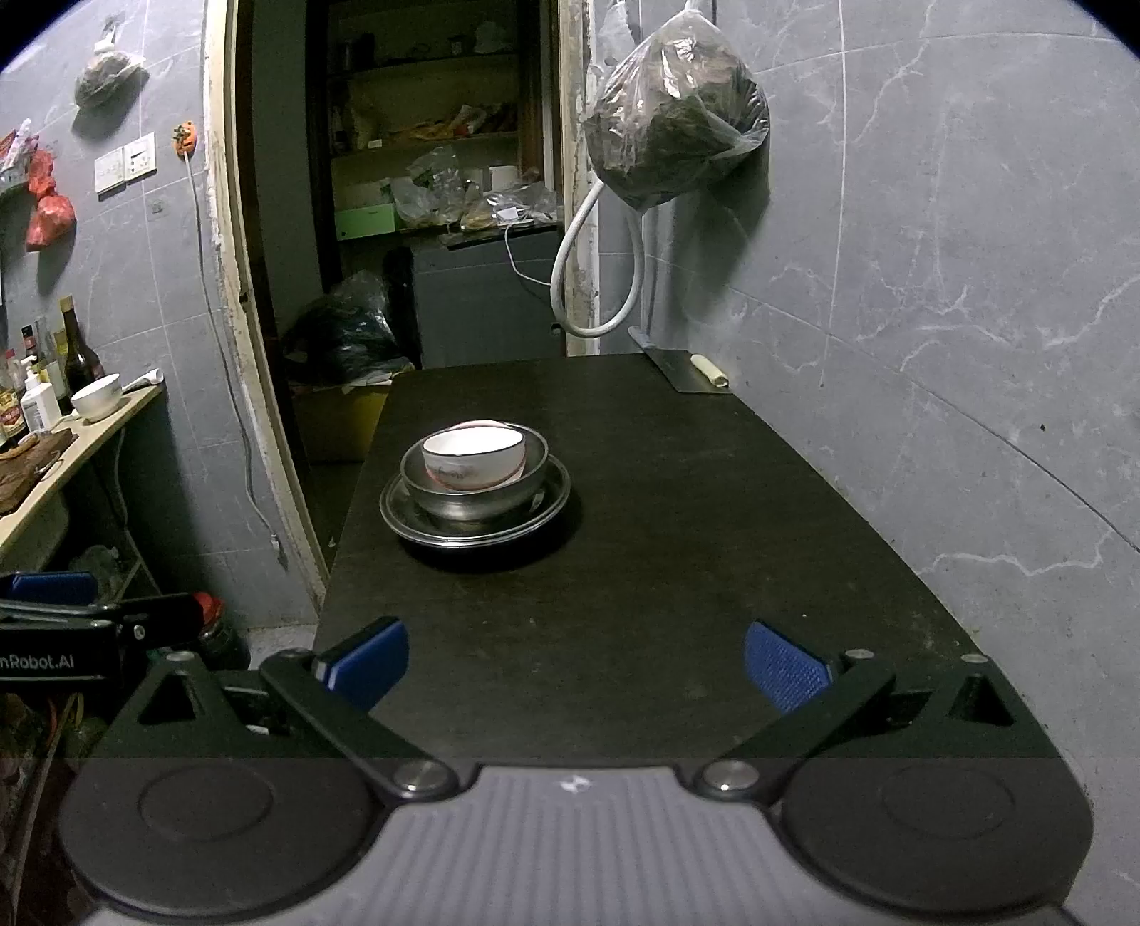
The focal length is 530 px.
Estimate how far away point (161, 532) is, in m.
1.045
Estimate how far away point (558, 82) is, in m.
0.814
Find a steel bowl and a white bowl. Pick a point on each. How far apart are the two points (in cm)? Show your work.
Steel bowl: pixel (489, 503), depth ~ 39.7 cm
White bowl: pixel (464, 458), depth ~ 39.5 cm
Offset in the image plane ~ 3.9 cm
Depth offset = 39.7 - 39.5 = 0.2 cm
Straight-line distance = sqrt(offset in the image plane**2 + depth offset**2) = sqrt(3.9**2 + 0.2**2) = 3.9 cm
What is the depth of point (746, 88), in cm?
44.4
